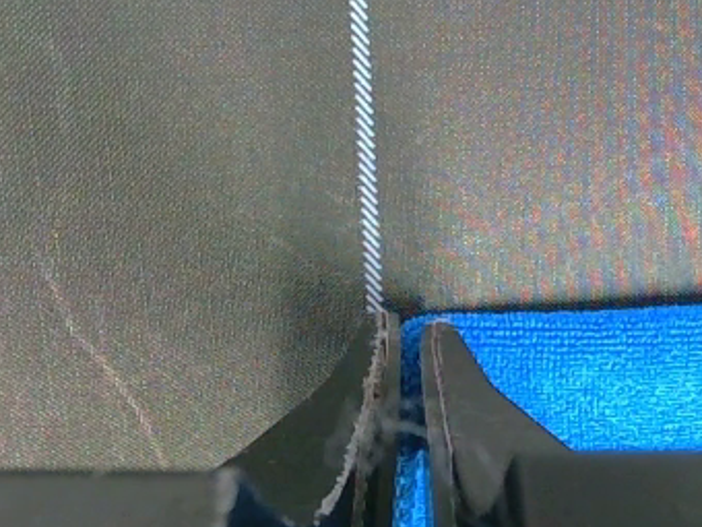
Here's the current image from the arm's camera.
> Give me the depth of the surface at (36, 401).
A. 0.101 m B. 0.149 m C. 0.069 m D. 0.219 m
B. 0.149 m
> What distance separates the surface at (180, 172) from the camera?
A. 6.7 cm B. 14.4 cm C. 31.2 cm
B. 14.4 cm
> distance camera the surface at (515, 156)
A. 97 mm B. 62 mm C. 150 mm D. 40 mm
C. 150 mm
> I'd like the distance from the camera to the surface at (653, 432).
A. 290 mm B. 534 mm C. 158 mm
C. 158 mm
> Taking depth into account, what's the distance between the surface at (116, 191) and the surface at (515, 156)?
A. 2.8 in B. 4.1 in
A. 2.8 in
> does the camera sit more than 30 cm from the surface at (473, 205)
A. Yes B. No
B. No
